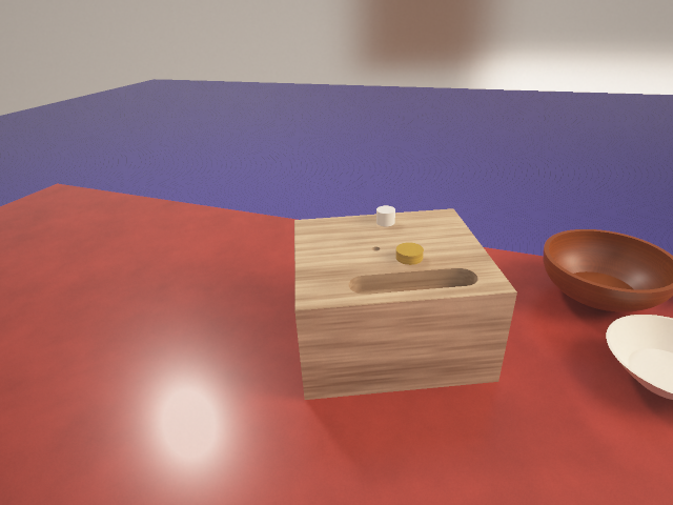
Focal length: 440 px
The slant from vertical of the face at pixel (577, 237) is 8°.
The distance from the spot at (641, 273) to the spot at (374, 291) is 26.8 cm.
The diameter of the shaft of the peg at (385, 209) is 1.5 cm.
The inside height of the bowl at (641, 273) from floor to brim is 3.4 cm.
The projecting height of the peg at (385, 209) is 1.2 cm.
